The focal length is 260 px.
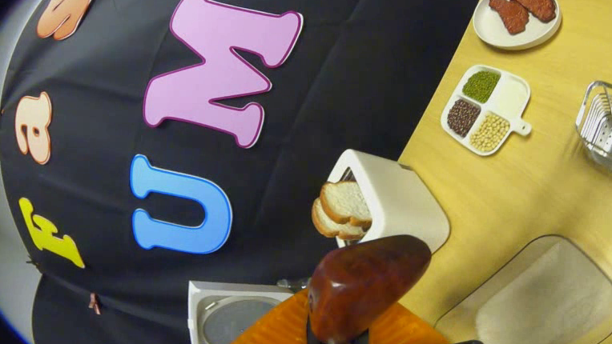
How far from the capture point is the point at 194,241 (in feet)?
2.17

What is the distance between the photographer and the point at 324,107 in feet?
1.90

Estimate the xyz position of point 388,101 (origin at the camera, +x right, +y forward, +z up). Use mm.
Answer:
(203, 593, 202)

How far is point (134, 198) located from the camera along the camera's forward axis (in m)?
0.59

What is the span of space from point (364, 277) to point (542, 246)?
310mm

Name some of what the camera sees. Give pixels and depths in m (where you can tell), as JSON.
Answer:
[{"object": "holder", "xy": [394, 203], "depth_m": 0.339}, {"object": "rice container", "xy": [537, 307]}]

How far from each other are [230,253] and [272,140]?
0.40 meters

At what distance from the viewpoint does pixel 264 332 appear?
0.283 ft

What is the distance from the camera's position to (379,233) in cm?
32.2

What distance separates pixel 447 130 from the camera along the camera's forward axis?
42.2 cm

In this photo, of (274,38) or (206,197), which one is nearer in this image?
(274,38)

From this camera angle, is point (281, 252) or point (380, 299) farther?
point (281, 252)

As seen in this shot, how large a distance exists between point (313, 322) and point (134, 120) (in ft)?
2.07

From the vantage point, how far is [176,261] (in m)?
0.68

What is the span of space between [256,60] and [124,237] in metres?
0.68

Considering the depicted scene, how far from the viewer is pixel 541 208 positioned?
22.6cm

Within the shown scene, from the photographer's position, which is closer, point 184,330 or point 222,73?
point 222,73

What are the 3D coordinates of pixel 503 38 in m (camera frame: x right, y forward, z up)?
(0.344, 0.296, 0.279)
